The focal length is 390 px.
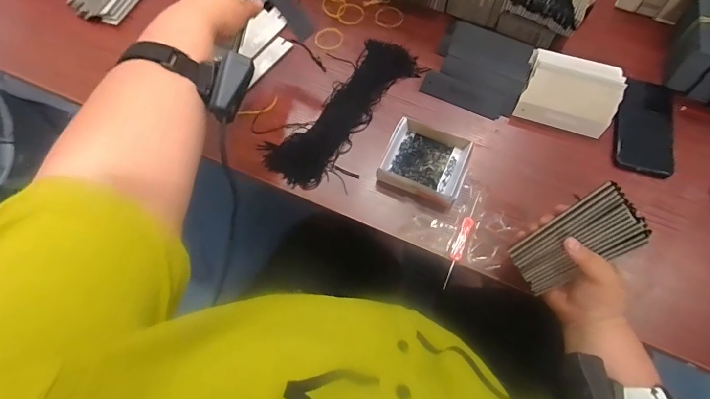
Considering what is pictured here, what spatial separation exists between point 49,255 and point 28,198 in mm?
54

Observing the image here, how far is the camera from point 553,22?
60.6 cm

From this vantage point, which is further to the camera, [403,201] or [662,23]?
[662,23]

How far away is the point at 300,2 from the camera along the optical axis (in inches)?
27.71

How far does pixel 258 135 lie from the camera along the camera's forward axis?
1.941ft

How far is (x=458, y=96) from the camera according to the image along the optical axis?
0.611 meters

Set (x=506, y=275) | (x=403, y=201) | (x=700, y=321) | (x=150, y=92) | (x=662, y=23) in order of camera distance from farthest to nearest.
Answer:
(x=662, y=23), (x=700, y=321), (x=403, y=201), (x=506, y=275), (x=150, y=92)

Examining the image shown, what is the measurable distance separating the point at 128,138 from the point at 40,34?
0.589 meters

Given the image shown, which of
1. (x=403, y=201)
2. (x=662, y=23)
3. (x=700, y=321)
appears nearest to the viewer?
(x=403, y=201)

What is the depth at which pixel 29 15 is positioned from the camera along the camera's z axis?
73.0 centimetres

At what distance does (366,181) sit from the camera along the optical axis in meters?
0.561

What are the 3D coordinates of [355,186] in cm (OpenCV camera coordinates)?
(0.1, -1.9, 55.9)

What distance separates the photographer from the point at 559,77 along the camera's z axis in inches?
23.23

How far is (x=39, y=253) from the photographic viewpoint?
0.255 meters

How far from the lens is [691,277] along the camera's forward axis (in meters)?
0.625

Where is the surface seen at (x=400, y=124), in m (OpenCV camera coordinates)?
(0.066, -0.109, 0.562)

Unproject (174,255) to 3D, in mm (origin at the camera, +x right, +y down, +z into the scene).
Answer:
(-149, 46, 321)

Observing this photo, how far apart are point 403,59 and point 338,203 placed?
0.281 meters

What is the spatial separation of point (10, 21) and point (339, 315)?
85.2cm

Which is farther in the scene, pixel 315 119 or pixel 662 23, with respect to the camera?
pixel 662 23

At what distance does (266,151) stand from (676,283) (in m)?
0.713

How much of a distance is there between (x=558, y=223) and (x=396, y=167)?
223 millimetres

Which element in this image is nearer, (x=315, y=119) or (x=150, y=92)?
(x=150, y=92)
